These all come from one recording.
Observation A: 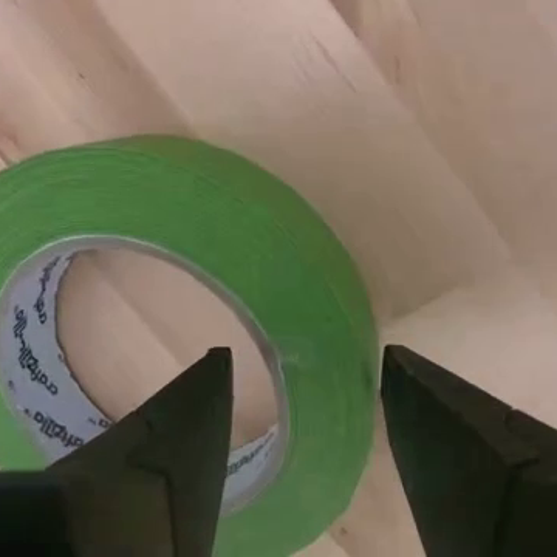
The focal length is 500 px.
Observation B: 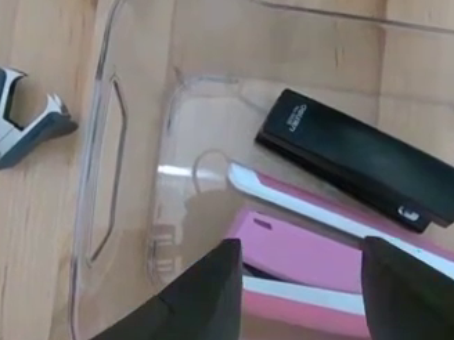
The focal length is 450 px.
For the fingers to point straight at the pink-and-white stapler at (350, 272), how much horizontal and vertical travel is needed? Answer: 37 mm right and 80 mm down.
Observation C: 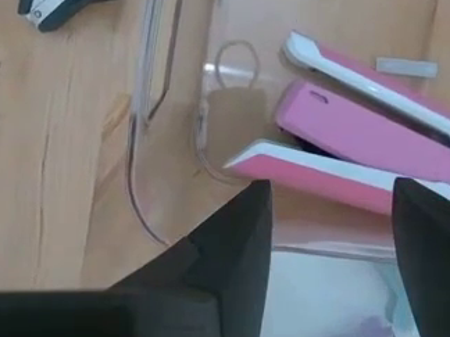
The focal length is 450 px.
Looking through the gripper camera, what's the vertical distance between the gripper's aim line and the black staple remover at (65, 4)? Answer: 29 mm up.
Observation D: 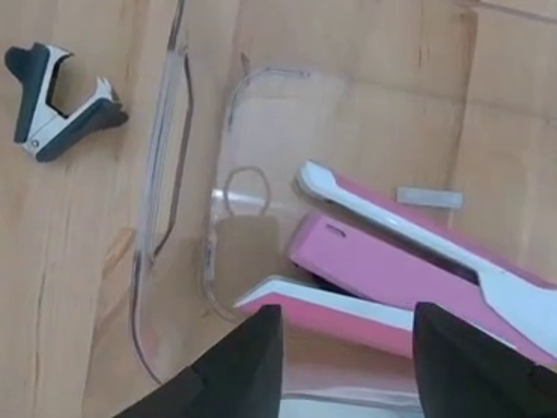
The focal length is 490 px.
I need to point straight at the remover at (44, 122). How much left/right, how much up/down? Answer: 142 mm left and 26 mm up.
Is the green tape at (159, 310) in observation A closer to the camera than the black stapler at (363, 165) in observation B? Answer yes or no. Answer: Yes.
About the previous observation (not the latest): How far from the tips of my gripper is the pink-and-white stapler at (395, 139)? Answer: 142 mm.
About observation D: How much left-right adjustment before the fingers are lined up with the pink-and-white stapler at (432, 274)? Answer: 53 mm right.
